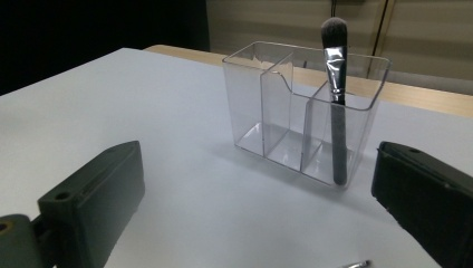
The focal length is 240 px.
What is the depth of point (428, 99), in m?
0.35
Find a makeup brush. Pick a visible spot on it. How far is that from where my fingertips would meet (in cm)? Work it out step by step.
Where the fingertips would meet: at (255, 147), depth ≈ 11.2 cm
Makeup brush: at (334, 26), depth ≈ 20.0 cm
Forward = object depth - fingertip depth = 20.0 - 11.2 = 8.8 cm
Right of the fingertips ≈ 7.2 cm
Down from the fingertips ≈ -9.5 cm
Total distance = sqrt(forward^2 + right^2 + down^2) = sqrt(8.8^2 + 7.2^2 + (-9.5)^2) = 14.8 cm
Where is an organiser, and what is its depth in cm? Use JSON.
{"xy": [282, 108], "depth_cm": 20.3}
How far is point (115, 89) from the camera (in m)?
0.42
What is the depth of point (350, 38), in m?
1.28
